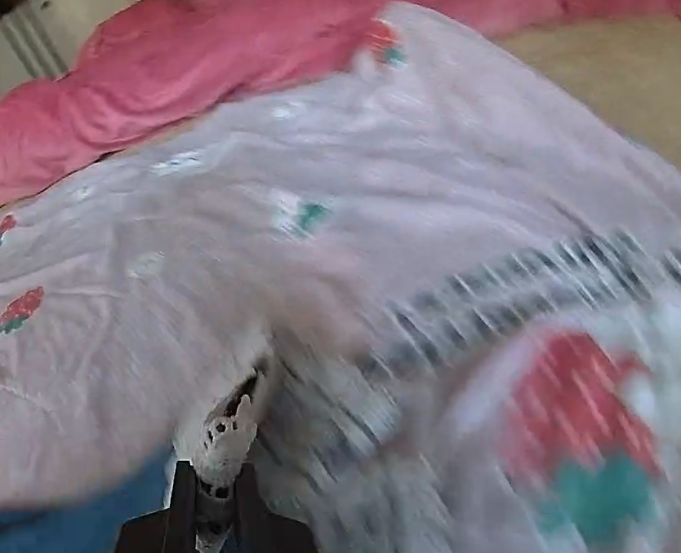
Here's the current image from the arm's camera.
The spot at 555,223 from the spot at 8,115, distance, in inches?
32.8 in.
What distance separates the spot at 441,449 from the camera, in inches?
7.9 in.
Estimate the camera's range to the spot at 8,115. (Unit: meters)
0.696 m.
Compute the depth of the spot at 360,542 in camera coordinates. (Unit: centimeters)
17.7 cm.
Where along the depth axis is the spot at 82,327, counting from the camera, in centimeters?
36.4 cm.
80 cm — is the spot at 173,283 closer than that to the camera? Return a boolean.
True
